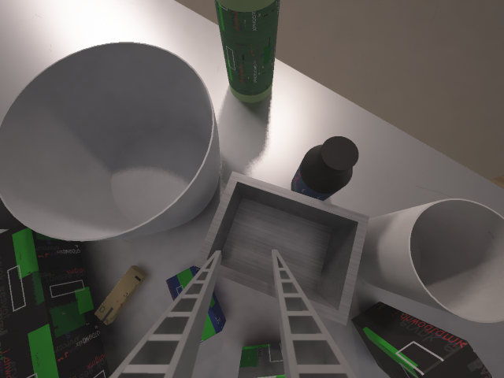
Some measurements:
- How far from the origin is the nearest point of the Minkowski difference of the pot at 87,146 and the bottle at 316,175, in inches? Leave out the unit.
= 3.2
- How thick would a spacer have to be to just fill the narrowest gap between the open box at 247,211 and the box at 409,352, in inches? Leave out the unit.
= 1.4
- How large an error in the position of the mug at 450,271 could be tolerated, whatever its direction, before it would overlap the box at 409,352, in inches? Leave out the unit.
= 0.5
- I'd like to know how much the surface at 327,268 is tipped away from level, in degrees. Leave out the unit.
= 90
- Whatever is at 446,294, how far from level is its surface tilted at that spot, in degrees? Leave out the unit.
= 90
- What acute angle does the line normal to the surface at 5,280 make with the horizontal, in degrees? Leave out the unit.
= 90
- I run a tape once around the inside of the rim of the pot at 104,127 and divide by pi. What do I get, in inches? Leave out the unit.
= 6.8
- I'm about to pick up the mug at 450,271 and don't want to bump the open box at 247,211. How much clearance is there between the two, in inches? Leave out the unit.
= 0.6
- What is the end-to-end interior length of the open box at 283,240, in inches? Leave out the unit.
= 4.4
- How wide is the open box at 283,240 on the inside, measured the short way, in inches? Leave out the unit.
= 2.9
